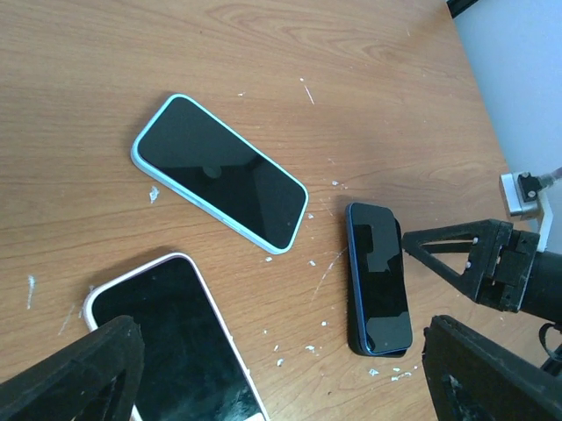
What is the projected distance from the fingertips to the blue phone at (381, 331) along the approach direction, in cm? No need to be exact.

18 centimetres

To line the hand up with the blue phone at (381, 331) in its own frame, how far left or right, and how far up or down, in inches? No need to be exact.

Right: 4 inches, down: 7 inches

